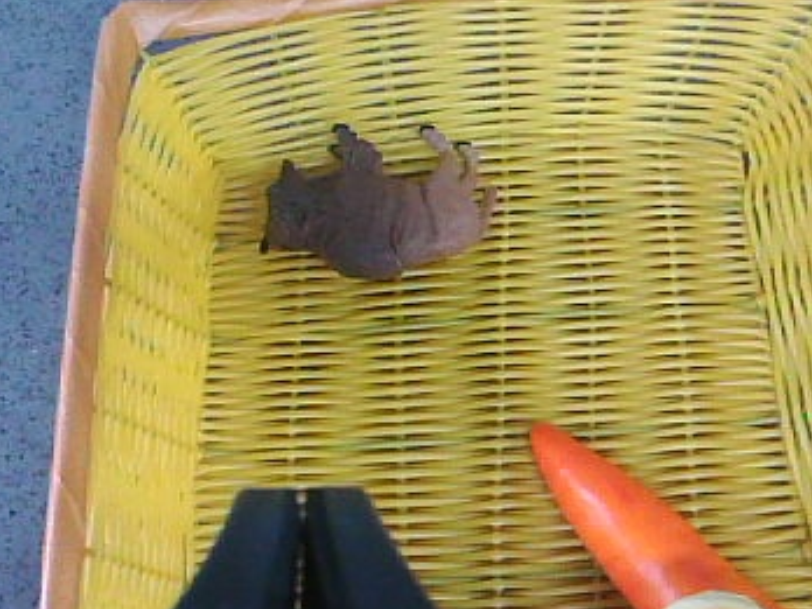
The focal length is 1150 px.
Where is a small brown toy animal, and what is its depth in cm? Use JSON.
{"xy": [372, 225], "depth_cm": 43.4}
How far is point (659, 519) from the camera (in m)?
0.384
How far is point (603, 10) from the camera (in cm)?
43.3
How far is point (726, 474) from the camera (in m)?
0.408
